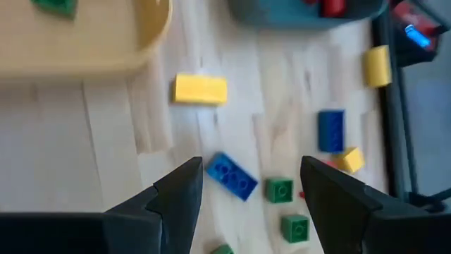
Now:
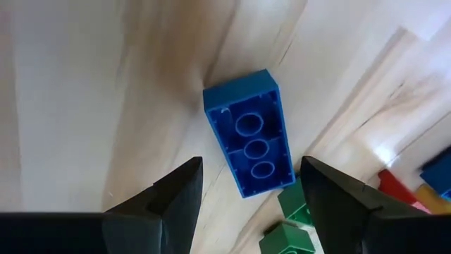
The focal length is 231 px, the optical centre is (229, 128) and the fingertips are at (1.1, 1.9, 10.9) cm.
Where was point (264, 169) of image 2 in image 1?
[243, 183]
